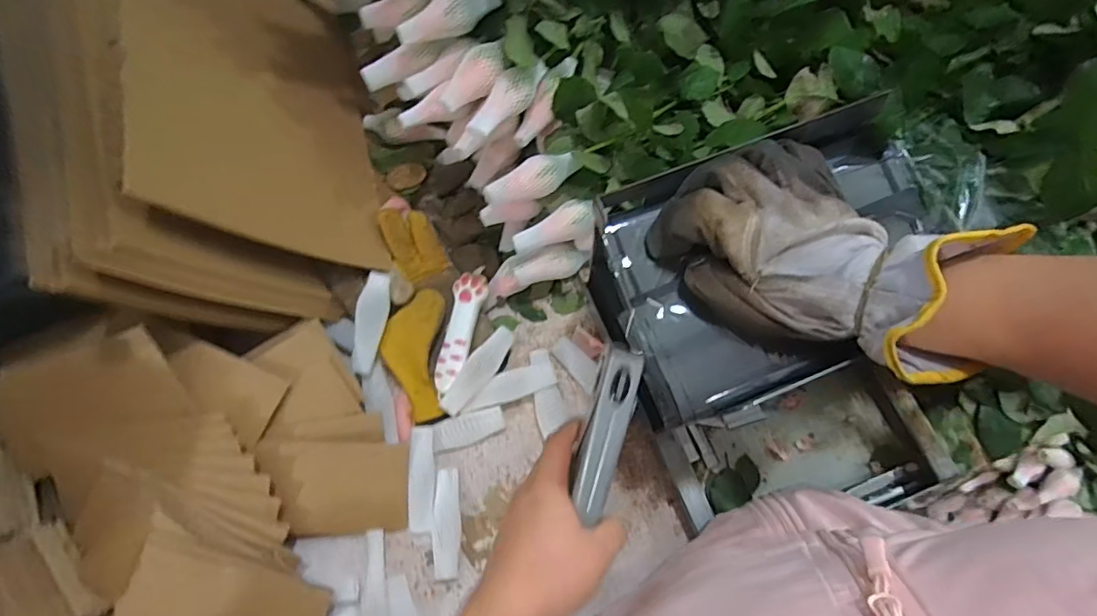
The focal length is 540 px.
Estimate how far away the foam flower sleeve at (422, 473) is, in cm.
45.8
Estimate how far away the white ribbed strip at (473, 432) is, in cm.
46.8
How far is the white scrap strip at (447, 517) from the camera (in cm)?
45.2
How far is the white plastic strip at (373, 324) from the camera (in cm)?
46.5
